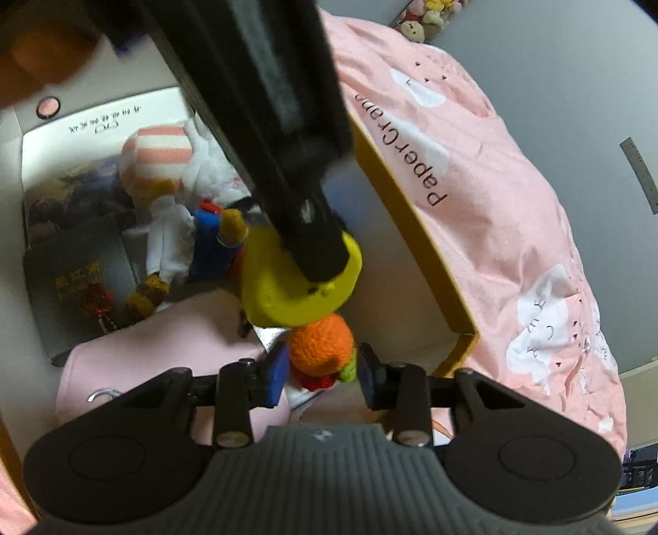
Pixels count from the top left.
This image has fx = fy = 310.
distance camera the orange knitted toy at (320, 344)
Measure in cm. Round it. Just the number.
16

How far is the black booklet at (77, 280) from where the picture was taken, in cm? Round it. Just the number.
14

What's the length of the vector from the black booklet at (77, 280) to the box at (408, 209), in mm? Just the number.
192

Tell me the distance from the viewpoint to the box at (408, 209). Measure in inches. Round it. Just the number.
6

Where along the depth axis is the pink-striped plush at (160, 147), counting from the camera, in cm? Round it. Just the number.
16

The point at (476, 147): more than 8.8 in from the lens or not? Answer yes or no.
Yes.

